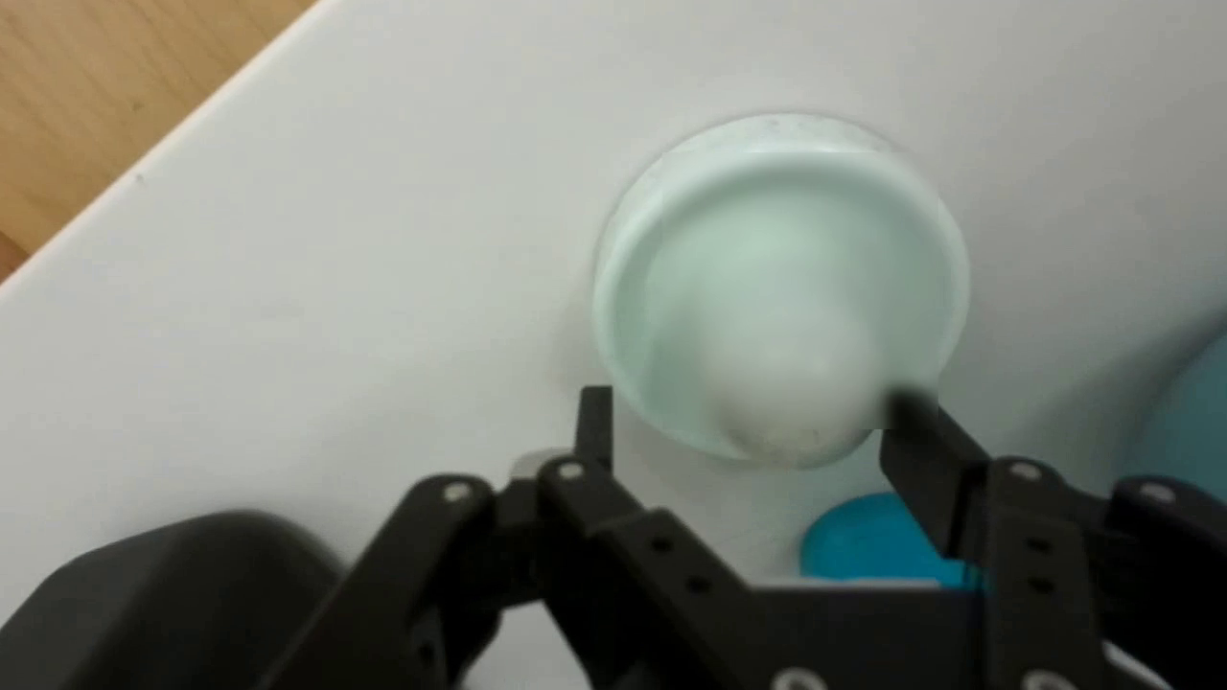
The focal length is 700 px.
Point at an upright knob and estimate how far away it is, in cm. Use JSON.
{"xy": [798, 384], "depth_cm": 15.9}
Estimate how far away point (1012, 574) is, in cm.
8.9
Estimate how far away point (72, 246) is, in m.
0.211
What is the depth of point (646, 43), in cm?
17.5
